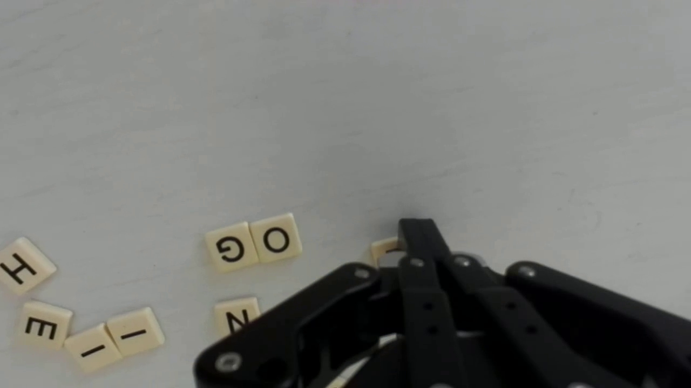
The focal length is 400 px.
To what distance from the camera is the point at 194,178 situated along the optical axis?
0.528 ft

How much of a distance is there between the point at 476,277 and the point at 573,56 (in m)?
0.105

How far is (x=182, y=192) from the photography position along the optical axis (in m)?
0.162

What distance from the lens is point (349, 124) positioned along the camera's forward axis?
0.161 meters

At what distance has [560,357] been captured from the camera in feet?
0.254

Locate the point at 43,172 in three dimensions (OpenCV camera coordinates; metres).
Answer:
(-0.119, -0.010, 0.155)

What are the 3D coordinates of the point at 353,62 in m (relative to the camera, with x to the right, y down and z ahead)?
(0.002, -0.052, 0.154)

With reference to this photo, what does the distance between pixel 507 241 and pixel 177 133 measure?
150 mm

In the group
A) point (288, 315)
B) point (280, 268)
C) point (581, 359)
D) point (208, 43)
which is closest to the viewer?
point (581, 359)

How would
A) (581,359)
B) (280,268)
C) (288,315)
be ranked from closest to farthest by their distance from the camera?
(581,359) → (288,315) → (280,268)

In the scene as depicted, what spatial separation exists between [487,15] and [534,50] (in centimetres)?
2.5

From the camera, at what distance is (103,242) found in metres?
0.166

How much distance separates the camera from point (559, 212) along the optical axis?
180 millimetres

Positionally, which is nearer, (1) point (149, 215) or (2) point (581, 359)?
(2) point (581, 359)

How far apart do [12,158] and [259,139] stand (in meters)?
0.094

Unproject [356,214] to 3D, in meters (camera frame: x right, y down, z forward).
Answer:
(0.003, 0.008, 0.172)

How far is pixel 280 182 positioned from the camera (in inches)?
6.49

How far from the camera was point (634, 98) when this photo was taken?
168 millimetres

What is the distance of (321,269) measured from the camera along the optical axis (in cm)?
17.8

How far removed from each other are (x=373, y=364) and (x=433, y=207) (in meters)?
0.097

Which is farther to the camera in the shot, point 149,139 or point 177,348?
point 177,348

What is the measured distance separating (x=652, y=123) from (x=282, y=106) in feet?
0.520

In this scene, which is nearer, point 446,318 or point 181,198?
point 446,318
